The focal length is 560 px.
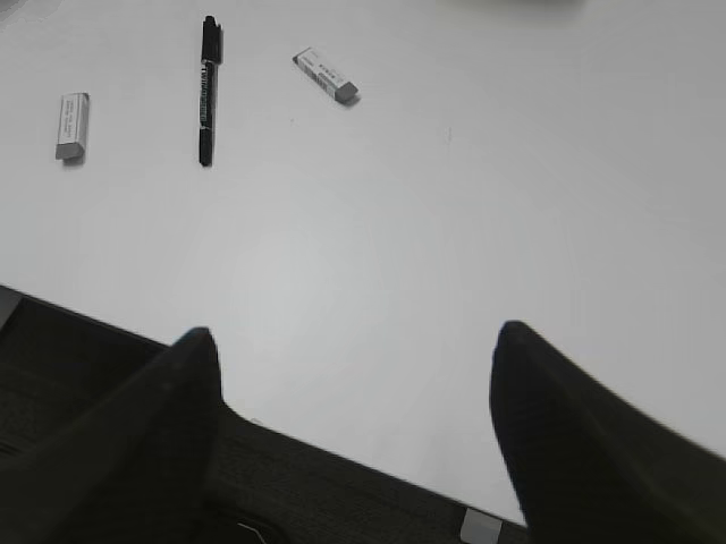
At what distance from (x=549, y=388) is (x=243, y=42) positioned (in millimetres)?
424

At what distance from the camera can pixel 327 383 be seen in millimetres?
331

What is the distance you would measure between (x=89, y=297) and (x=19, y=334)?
86.7cm

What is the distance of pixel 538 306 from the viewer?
0.353 m

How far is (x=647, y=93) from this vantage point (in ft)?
1.409

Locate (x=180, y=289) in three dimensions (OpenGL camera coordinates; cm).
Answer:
(-11.8, -2.5, -35.6)

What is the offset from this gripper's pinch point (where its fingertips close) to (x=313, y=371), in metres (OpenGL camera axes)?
(-0.030, -0.047, -0.213)

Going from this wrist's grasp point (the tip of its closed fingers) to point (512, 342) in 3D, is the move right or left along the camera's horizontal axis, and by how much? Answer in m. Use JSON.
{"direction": "right", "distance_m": 0.030}

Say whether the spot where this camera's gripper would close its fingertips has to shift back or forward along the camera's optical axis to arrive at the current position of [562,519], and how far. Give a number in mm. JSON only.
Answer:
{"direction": "back", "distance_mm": 33}

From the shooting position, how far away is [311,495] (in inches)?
38.01

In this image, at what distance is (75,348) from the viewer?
1.052 m

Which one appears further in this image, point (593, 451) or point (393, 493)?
point (393, 493)

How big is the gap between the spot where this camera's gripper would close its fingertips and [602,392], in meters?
0.050

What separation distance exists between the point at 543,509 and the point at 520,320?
261mm

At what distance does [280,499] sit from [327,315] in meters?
0.734

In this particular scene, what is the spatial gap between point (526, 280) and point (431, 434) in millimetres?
116

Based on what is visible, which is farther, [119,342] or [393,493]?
[119,342]

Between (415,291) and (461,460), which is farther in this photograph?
(415,291)

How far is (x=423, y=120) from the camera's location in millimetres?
416

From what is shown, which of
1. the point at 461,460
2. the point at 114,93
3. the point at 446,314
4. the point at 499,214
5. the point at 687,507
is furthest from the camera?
the point at 114,93

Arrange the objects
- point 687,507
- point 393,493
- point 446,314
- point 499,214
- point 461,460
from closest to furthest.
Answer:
point 687,507 → point 461,460 → point 446,314 → point 499,214 → point 393,493

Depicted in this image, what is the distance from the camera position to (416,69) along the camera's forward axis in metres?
0.438

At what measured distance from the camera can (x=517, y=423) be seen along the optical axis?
106 millimetres

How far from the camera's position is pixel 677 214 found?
0.383 metres

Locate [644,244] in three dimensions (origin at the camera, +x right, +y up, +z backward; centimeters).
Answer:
(18.6, 0.5, -37.3)

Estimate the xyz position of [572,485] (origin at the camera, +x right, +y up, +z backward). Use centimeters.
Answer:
(3.1, -3.5, -8.4)

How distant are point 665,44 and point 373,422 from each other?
1.240 feet
